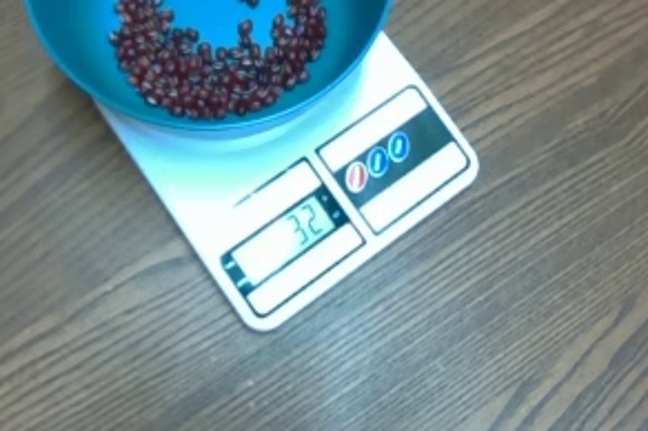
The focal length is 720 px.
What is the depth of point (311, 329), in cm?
37.4
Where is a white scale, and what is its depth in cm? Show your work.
Pixel: (289, 198)
Edges: (179, 225), (412, 69)
Size in pixels = sqrt((412 - 179)^2 + (225 - 69)^2) = 280 px
Physical size: about 15.1 cm
Depth = focal length * physical size / size in pixels = 720 * 15.1 / 280 = 38.8 cm
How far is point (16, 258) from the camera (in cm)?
37.5
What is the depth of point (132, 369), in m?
0.36
